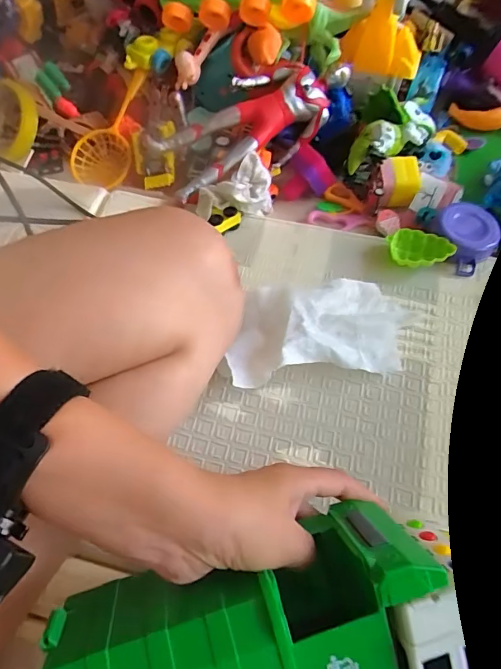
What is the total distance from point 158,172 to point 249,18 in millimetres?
189

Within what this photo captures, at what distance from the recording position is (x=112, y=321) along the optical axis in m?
0.276

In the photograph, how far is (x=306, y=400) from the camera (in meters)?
0.398

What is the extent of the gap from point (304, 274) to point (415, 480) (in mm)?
229

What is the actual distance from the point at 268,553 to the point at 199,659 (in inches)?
2.15

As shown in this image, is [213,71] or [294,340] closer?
[294,340]

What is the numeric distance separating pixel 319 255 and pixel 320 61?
0.904 ft

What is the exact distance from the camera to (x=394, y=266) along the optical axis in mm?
469

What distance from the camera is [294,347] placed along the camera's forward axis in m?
0.378

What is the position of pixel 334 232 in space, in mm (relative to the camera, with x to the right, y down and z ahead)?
(92, -111, 499)

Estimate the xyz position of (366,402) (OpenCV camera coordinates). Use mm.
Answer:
(102, 60, 396)

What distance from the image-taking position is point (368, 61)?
581 mm

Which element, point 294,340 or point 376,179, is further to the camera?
point 376,179

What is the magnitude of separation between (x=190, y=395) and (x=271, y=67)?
426 mm

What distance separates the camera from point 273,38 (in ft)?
1.669

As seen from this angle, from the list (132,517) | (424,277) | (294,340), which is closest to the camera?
(132,517)

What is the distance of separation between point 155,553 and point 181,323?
0.138 meters

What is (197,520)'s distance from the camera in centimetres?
19.8

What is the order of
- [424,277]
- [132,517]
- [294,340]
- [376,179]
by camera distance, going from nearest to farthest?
[132,517] → [294,340] → [424,277] → [376,179]

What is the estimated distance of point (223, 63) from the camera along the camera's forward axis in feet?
1.775

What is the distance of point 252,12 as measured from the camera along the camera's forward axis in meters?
0.491

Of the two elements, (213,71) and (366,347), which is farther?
(213,71)

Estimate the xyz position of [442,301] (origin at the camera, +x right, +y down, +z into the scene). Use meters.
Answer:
(0.189, -0.032, 0.450)
